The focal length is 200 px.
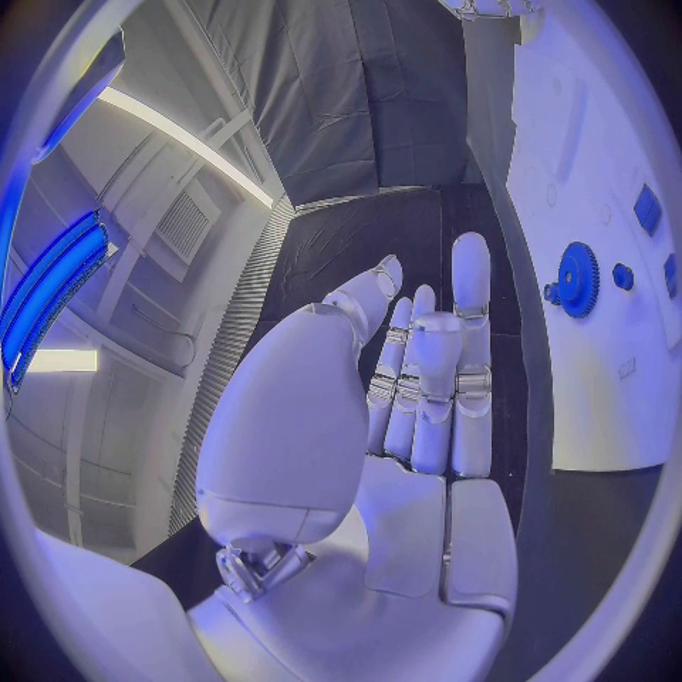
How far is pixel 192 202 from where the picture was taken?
51.89 inches

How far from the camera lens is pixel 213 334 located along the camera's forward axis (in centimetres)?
118.7

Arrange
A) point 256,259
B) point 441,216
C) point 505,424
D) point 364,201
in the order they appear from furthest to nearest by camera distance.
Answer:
point 256,259, point 364,201, point 441,216, point 505,424

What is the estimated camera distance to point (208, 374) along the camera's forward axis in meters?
1.086

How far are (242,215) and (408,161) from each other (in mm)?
1866

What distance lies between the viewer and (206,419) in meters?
0.945

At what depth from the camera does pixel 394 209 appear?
3.291 feet

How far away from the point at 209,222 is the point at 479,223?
7.539 ft

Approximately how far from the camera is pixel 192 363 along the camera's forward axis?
1.157 m

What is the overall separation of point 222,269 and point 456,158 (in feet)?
6.314

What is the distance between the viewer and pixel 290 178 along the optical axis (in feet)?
3.759

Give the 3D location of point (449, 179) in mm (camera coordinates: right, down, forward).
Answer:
(636, -786, 910)

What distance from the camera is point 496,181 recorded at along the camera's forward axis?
272 millimetres

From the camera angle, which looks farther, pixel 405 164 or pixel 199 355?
pixel 199 355

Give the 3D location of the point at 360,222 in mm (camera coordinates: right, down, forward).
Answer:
(93, -568, 1063)

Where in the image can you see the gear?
(577,277)

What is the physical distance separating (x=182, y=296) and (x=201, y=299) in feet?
0.829

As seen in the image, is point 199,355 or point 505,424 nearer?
point 505,424
